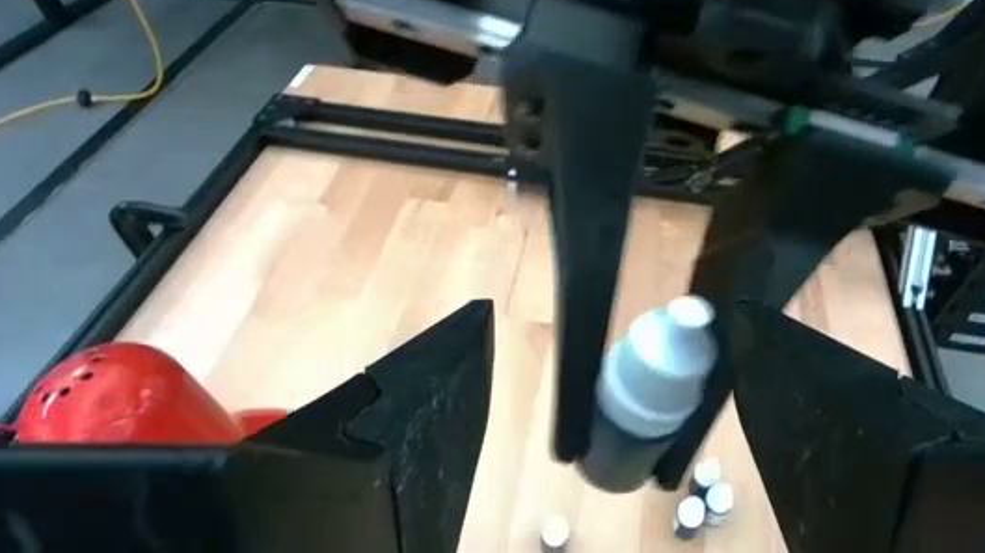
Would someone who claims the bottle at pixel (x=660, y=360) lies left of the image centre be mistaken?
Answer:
yes
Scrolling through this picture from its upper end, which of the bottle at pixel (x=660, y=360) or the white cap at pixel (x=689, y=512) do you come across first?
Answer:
the bottle
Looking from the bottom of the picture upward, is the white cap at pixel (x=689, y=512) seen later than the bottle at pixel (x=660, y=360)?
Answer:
no
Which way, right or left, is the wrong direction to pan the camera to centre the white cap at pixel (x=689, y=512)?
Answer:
left
